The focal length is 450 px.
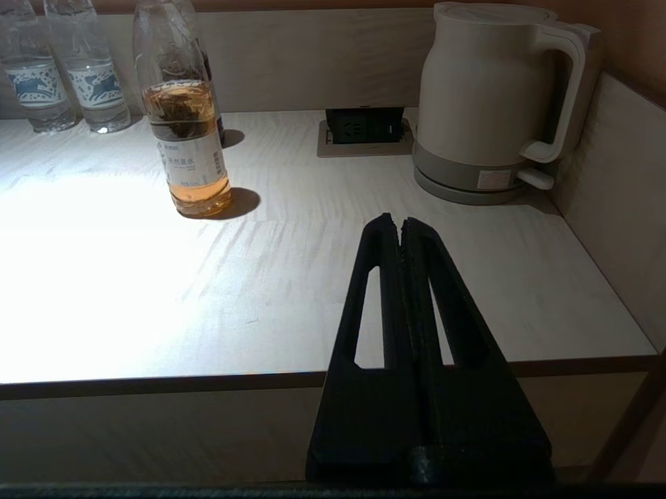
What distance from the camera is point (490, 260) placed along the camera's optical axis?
0.416 m

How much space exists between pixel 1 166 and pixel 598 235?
0.731 metres

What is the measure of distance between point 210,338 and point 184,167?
0.193 meters

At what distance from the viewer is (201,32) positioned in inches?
26.67

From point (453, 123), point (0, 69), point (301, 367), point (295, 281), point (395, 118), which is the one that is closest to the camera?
point (301, 367)

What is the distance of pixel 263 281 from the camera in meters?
0.412

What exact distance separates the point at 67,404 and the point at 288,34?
559 millimetres

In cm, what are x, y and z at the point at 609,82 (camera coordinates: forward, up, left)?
(36.5, 14.3, -23.6)

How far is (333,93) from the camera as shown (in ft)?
2.383

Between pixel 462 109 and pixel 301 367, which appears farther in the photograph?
pixel 462 109

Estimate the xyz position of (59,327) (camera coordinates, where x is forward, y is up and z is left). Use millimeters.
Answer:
(382, -63, 221)

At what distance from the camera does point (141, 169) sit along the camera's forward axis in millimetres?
605

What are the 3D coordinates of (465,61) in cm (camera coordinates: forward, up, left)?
(41.9, 17.9, -12.6)

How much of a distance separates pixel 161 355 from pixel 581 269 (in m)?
0.366

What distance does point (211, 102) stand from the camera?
453 millimetres

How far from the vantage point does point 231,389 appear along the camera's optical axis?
1.103 feet

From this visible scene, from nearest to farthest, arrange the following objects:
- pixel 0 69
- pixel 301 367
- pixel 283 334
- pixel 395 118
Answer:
1. pixel 301 367
2. pixel 283 334
3. pixel 395 118
4. pixel 0 69

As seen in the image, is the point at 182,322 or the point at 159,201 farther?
the point at 159,201

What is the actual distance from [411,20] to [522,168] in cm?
32.6

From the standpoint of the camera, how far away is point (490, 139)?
444 mm

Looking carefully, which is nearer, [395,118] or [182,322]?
[182,322]

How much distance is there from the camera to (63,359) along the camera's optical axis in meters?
0.353

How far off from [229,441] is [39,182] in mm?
430
